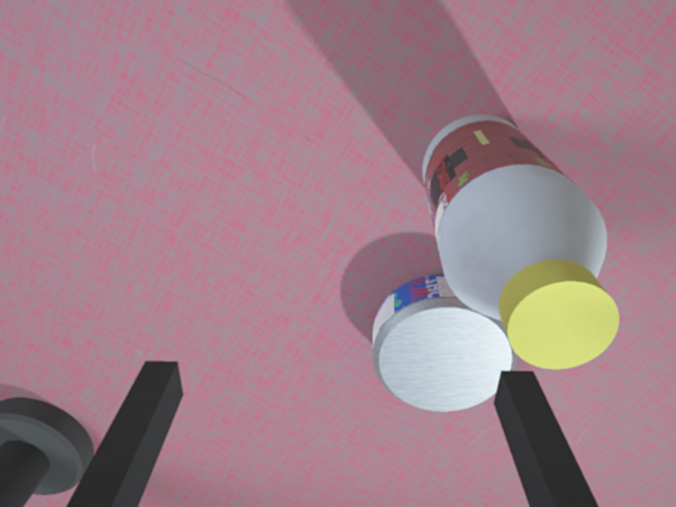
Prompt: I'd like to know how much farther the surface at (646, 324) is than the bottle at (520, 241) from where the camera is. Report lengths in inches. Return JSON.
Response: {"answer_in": 6.1}

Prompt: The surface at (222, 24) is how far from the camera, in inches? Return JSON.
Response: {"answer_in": 9.9}

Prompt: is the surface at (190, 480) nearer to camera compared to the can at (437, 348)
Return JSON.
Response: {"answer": false}

